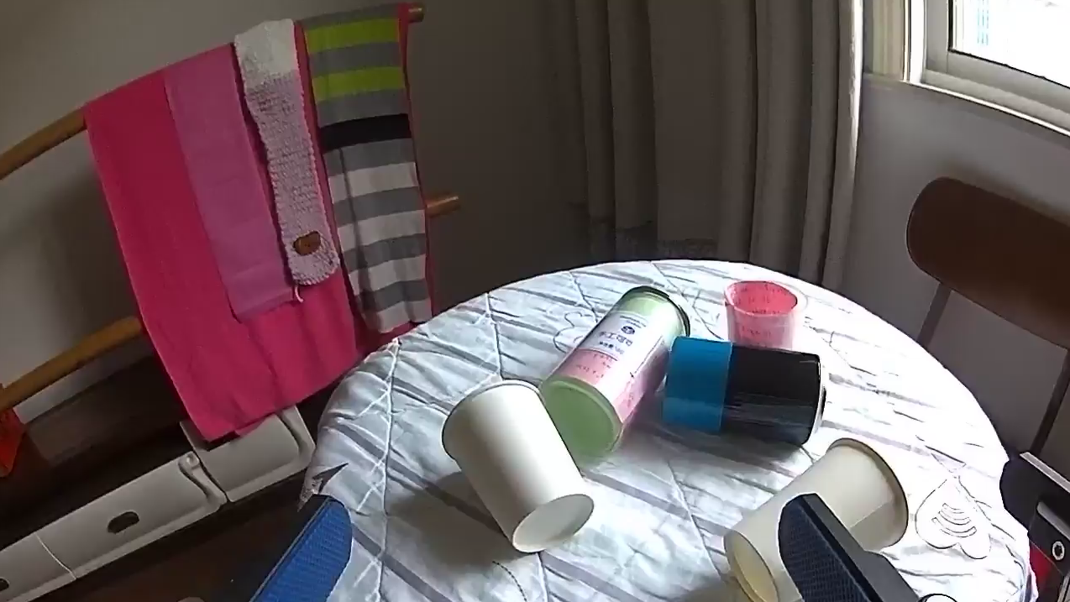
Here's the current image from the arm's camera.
1. If the white cup located at 500,435 is going to bump into the blue-and-black can located at 720,385 by moving sideways, it has to move which way in the picture, right or left?
right
2. Seen by the camera, which item is not farther right, the pink cup located at 762,310 or the white cup located at 500,435?
the white cup
3. Does moving the green-lidded can located at 598,385 a short way to the left in the image take it farther from the pink cup located at 762,310?
yes
